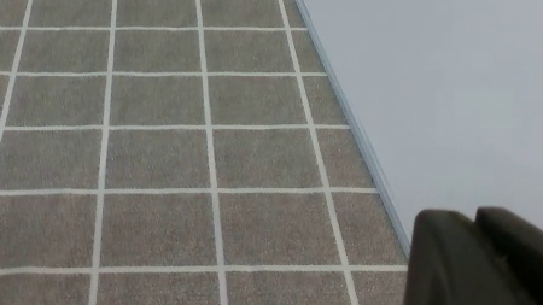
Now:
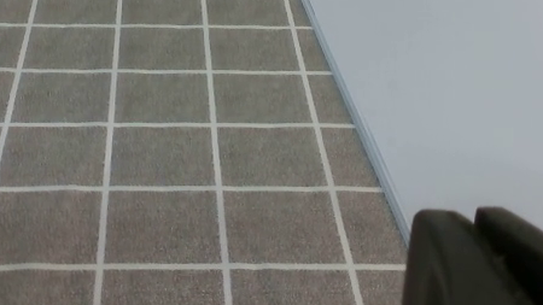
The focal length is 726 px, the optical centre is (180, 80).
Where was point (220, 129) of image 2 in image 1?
[215, 131]
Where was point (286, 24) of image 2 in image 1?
[281, 26]
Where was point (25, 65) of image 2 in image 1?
[20, 69]
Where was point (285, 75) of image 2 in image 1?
[280, 76]
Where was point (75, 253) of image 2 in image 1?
[70, 257]
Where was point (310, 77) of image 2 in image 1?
[305, 79]
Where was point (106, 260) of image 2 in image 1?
[102, 264]
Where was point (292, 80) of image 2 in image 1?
[287, 81]
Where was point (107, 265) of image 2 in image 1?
[103, 269]
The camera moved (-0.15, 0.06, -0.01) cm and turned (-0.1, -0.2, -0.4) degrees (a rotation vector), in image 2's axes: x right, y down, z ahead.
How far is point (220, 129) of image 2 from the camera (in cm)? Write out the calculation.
In image 1: (215, 131)
Lens distortion: small
Corrected for the turn = (215, 131) rotated by (0.1, 0.2, 0.4) degrees = (217, 130)
Disparity in x = 217 - 220 = -3 px, too small to triangulate
Estimated depth ~ 34.7 cm
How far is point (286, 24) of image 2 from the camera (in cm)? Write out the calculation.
In image 1: (281, 26)
Lens distortion: small
Corrected for the turn = (281, 26) rotated by (0.1, 0.2, 0.4) degrees = (284, 25)
Disparity in x = 284 - 286 = -2 px, too small to triangulate
Estimated depth ~ 41.3 cm
